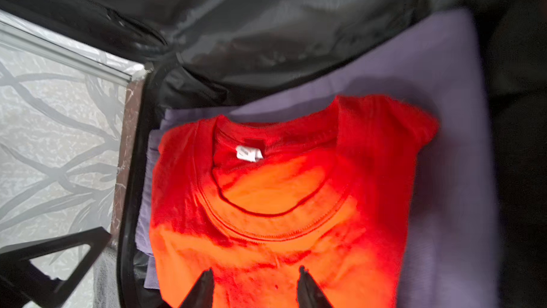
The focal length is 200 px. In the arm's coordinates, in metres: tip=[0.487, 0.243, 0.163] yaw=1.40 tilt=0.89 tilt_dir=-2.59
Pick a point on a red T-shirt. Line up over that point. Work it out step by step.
Red T-shirt: pixel (282, 248)
Going straight down, the gripper lands at: (313, 248)
Offset right in the image ~ -0.028 m
Offset up in the image ~ -0.003 m
Image right, in the arm's axes = (cos(yaw), sin(yaw)) = (cos(1.40), sin(1.40)) = (0.170, 0.985)
Image up, in the arm's axes = (-sin(yaw), cos(yaw)) = (-0.985, 0.170)
Move = offset right * image right + offset up * image up = -0.028 * (0.170, 0.985) + (-0.003) * (-0.985, 0.170) = (-0.002, -0.028) m
Goal = tip + move = (0.487, 0.243) + (-0.002, -0.028) = (0.485, 0.215) m
Distance to move = sqrt((-0.002)**2 + (-0.028)**2) = 0.028 m
Lined up to begin with (within 0.02 m)? 0.028 >= 0.02, so no
